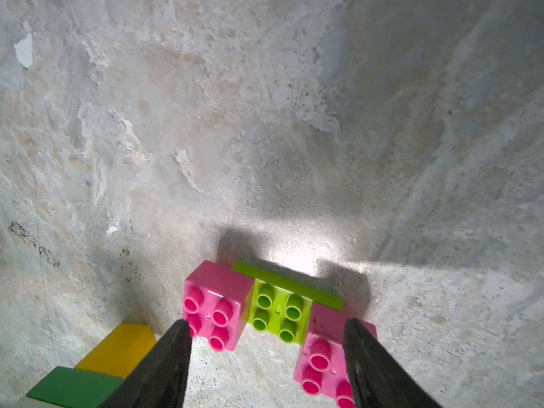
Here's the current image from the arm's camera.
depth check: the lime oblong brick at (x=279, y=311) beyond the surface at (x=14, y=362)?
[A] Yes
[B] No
B
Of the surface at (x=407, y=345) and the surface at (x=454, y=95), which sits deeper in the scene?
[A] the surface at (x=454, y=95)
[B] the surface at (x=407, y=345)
B
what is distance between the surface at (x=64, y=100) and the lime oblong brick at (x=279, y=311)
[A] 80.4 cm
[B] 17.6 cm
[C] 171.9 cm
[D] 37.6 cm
B
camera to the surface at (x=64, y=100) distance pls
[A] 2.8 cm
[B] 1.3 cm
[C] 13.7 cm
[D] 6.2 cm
C
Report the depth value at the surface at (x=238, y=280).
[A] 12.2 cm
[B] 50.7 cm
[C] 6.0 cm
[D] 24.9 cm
A
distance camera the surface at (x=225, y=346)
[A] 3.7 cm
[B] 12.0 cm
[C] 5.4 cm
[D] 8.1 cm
B
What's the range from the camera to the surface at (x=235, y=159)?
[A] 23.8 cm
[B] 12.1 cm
B
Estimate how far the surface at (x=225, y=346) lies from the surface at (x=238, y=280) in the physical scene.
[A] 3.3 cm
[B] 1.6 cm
A
